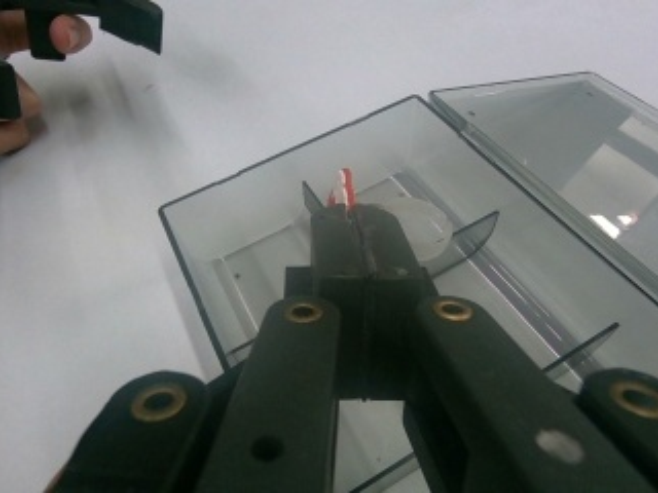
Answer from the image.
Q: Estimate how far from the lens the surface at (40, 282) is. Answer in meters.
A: 0.213 m.
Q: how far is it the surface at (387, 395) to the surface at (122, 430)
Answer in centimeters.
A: 4.8 cm.
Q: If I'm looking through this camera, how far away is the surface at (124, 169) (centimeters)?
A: 25.5 cm.
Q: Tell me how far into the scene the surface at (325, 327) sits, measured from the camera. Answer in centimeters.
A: 7.0 cm.
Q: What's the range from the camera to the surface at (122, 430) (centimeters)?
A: 5.2 cm.
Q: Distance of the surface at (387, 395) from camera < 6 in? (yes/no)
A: Yes.
